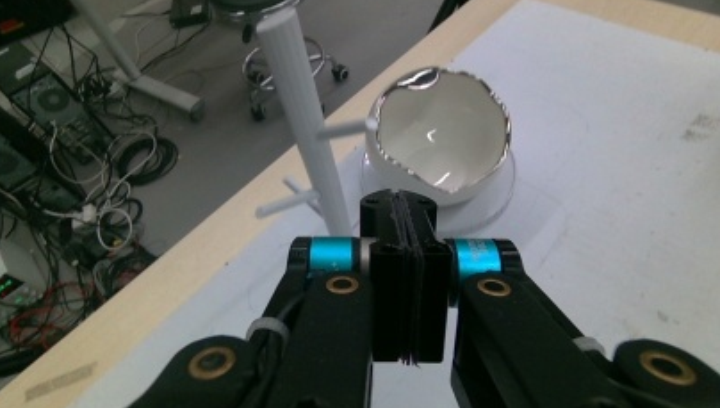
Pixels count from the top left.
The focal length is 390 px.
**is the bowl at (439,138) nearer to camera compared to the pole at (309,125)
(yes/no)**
No.

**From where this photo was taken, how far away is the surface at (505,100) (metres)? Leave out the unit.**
0.489

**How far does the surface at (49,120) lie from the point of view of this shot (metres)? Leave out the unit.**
1.298

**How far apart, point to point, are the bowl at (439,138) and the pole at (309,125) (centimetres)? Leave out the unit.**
23.4

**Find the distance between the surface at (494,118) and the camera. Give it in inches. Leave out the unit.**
14.6

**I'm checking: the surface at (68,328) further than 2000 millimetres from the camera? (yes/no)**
No.

